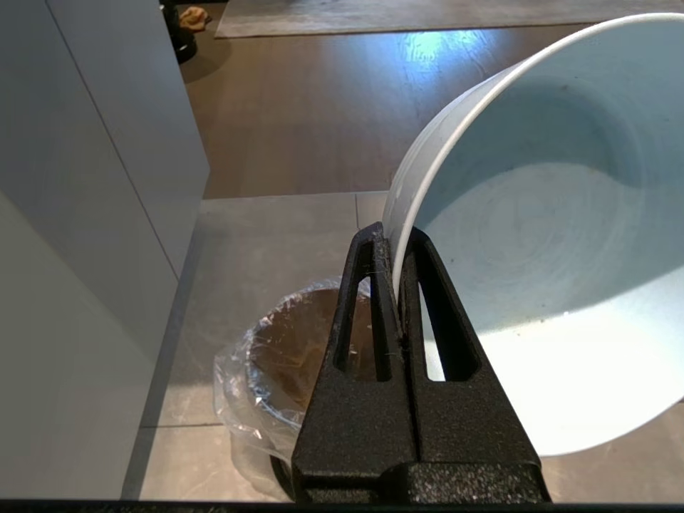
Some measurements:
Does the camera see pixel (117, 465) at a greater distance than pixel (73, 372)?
yes

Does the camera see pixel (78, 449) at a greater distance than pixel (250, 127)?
no

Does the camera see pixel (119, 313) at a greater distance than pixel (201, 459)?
no

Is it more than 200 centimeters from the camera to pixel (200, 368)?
no

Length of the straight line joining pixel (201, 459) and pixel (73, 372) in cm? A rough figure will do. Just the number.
30

